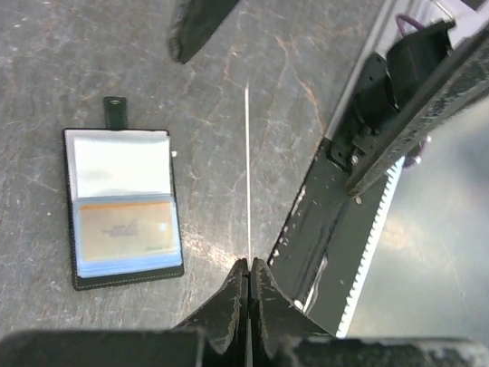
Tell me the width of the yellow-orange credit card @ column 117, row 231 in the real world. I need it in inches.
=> about 2.1 in
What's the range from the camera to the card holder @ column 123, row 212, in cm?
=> about 34.7 cm
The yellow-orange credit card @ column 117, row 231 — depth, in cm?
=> about 34.1 cm
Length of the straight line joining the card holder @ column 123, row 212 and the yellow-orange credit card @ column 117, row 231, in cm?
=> about 2.0 cm
